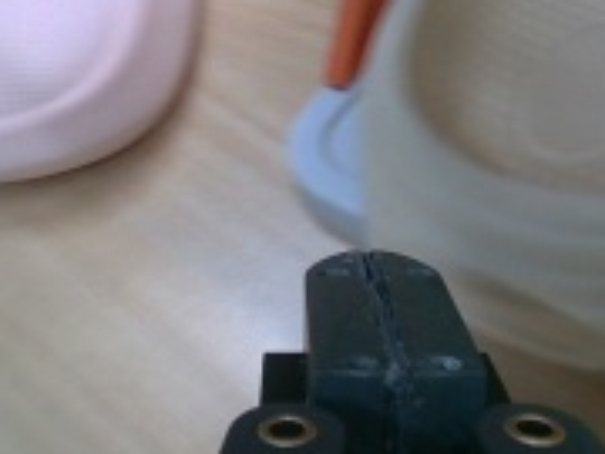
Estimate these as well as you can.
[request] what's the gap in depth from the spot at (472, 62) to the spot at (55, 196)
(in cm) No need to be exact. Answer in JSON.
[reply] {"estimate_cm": 8}
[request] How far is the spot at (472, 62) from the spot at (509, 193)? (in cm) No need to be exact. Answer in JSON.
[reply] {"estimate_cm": 3}
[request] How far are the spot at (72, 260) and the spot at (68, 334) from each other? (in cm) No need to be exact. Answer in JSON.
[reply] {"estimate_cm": 2}
